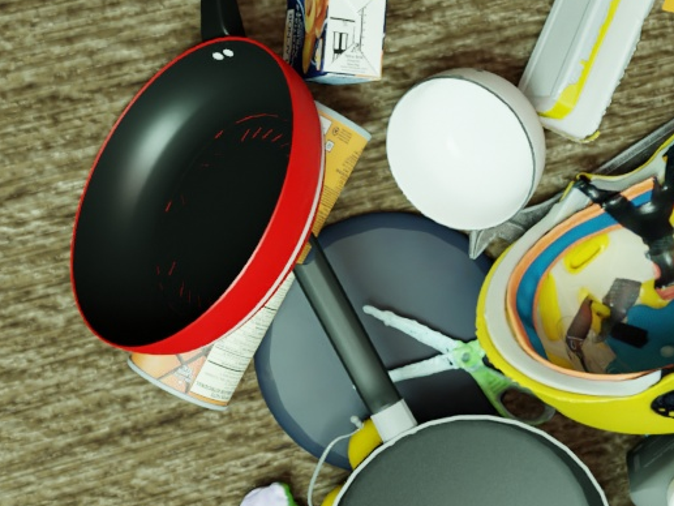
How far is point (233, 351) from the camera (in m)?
0.786
